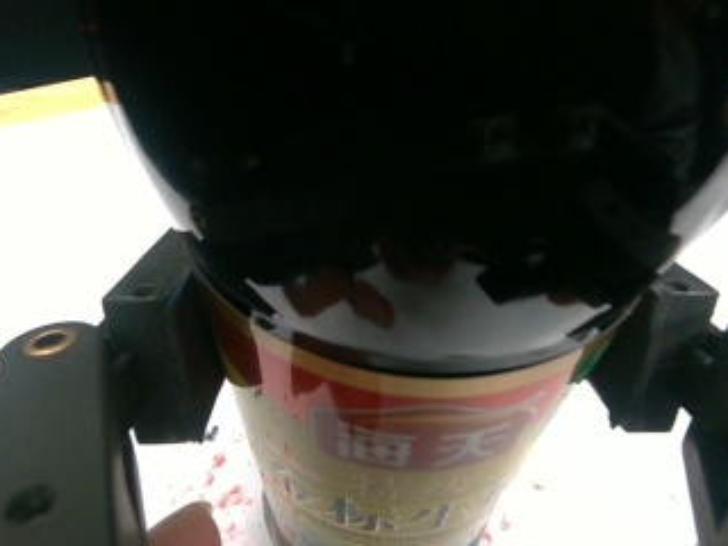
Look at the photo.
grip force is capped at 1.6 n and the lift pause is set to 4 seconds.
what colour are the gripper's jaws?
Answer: black
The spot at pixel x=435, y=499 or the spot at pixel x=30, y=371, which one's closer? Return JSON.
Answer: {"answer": "spot at pixel x=30, y=371"}
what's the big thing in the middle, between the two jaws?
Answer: it's a dark bottle with a printed label.
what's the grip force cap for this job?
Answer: the grip force is capped at 1.6 n.
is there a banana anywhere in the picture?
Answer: no, there's no banana in view.
